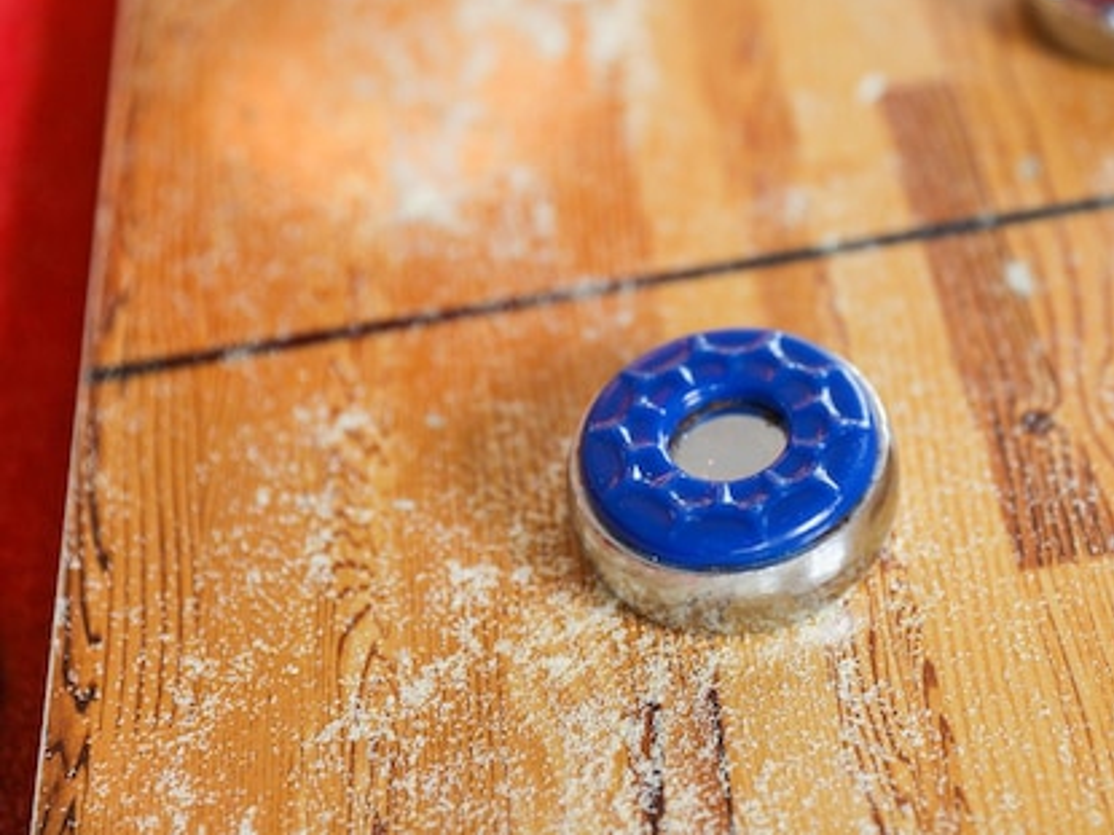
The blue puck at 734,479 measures 6 cm across.
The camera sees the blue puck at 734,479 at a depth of 49 cm.
